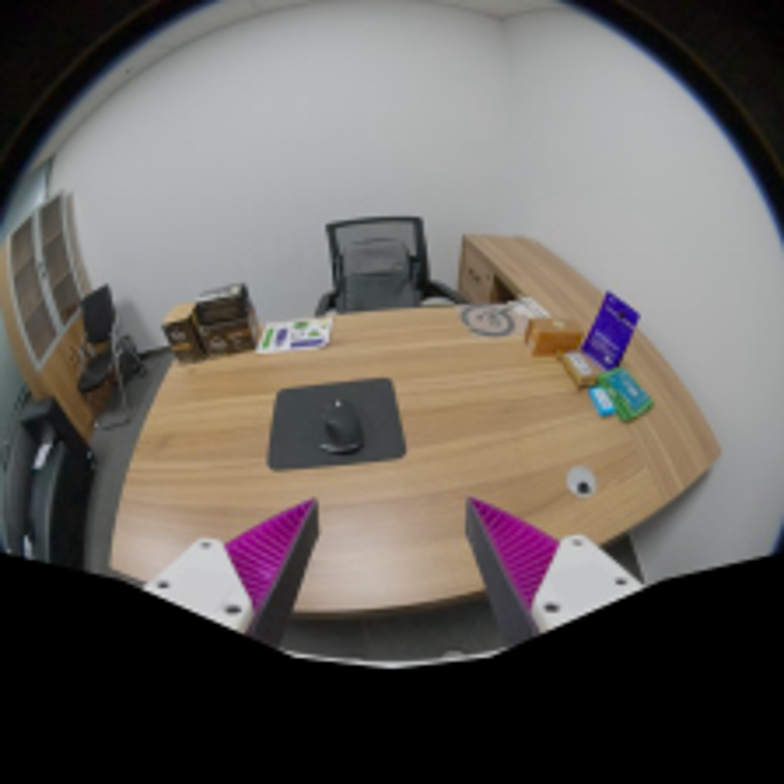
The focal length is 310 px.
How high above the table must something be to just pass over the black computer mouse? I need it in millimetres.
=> It reaches 45 millimetres.
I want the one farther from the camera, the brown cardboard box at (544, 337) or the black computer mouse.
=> I think the brown cardboard box.
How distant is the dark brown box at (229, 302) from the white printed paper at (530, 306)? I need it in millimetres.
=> Estimated: 881 millimetres.
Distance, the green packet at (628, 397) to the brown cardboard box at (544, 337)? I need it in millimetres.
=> I'd say 271 millimetres.
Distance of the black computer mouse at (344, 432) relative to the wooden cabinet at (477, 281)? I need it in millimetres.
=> Best guess: 1140 millimetres.
